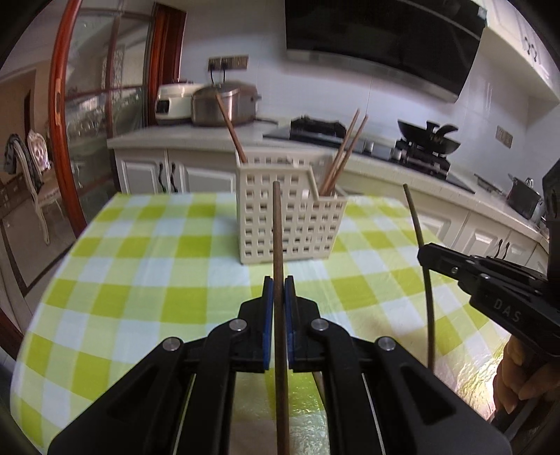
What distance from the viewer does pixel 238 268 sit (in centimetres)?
30.1

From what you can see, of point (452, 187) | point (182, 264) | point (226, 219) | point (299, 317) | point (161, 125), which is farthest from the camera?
point (161, 125)

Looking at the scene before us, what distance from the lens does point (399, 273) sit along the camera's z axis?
32.0cm

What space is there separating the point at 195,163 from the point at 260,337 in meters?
0.749

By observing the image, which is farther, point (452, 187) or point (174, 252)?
point (452, 187)

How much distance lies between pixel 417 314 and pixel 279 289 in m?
0.256

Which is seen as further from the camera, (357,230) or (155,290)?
(357,230)

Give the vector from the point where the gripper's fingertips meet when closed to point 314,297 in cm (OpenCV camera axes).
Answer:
(4.6, 5.3, 14.0)

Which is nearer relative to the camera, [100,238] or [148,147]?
[100,238]

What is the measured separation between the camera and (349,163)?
1.827 ft

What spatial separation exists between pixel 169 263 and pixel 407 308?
14.05 inches

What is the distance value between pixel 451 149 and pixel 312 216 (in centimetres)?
77.9

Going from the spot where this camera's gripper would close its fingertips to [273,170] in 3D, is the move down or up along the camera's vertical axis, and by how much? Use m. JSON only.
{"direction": "up", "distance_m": 0.100}

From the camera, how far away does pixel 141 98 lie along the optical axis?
979 mm

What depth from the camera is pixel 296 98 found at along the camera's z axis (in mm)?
997

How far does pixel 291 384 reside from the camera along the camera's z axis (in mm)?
172

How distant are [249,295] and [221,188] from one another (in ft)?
1.805

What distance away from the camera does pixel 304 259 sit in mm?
330

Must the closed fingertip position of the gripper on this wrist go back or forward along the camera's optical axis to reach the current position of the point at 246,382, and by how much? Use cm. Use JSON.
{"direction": "forward", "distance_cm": 3.9}

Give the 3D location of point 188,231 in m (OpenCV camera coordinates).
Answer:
(-0.160, 0.002, 0.359)

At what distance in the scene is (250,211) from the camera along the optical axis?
257 millimetres

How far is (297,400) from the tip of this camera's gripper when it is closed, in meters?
0.130

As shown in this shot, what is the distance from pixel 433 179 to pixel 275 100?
89.2cm

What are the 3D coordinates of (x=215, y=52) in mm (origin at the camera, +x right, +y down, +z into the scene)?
(-381, -1053, 915)

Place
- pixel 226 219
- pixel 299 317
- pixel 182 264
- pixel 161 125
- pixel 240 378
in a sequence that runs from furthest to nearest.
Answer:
pixel 161 125
pixel 226 219
pixel 182 264
pixel 240 378
pixel 299 317

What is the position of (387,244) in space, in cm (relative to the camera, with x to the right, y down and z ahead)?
(21.3, 2.8, 38.7)

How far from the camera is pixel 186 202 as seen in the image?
44.4 cm
